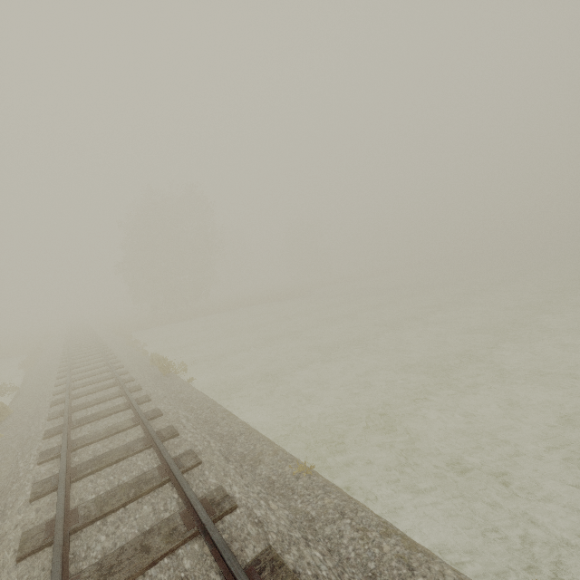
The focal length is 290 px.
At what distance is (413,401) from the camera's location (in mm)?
8836

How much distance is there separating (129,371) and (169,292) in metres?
23.1

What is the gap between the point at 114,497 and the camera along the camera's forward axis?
463 cm

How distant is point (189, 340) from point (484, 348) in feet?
64.6

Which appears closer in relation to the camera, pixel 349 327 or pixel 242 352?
pixel 242 352

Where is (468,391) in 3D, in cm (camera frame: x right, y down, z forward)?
(547, 312, 887)

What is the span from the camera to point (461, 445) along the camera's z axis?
6574 mm

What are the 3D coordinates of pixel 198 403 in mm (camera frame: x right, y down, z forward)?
(-2608, 3257, 8305)

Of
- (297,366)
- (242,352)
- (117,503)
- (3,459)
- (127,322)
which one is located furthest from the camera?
(127,322)

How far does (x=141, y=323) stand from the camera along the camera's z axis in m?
31.4

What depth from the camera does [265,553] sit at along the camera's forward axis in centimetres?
333

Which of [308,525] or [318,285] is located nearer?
[308,525]

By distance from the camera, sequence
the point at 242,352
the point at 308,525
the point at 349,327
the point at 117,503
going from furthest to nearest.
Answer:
1. the point at 349,327
2. the point at 242,352
3. the point at 117,503
4. the point at 308,525

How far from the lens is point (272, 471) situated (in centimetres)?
498

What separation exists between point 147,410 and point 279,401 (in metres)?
4.23

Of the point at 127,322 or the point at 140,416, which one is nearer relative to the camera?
the point at 140,416

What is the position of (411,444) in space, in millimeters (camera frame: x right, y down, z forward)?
(2886, 3659, 6867)

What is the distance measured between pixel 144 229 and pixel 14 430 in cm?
2783

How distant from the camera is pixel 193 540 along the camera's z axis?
12.2 ft
